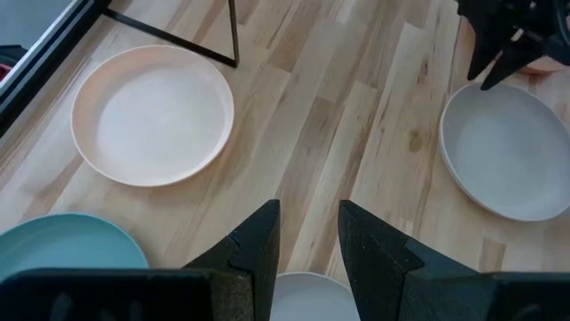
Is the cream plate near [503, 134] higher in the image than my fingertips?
Yes.
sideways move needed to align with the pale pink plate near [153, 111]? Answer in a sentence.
The arm's lateral step to align the jaws with the pale pink plate near [153, 111] is 18.0 centimeters to the left.
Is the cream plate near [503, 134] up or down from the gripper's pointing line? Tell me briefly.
It's down.
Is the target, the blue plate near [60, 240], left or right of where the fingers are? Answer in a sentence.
The side of the gripper that the blue plate near [60, 240] is on is the left.
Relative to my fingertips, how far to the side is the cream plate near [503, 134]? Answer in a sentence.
The arm's lateral step to align the jaws with the cream plate near [503, 134] is 31.0 centimeters to the right.
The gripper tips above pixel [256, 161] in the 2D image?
No.
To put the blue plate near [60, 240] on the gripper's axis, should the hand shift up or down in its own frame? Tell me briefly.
It's down.
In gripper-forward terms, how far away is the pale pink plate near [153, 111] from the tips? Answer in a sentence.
In the gripper's forward direction, the gap from the tips to the pale pink plate near [153, 111] measures 26.7 centimeters.
